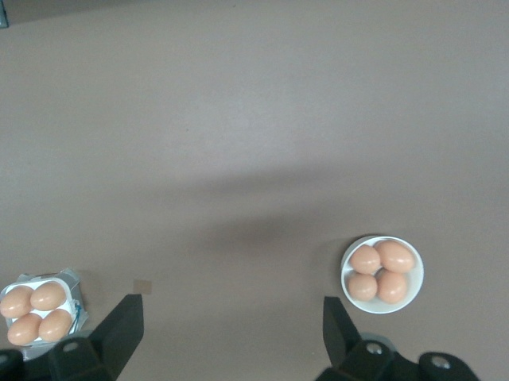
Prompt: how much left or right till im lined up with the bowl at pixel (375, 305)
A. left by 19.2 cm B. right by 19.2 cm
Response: B

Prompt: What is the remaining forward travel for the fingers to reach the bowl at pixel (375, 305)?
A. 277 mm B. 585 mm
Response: A

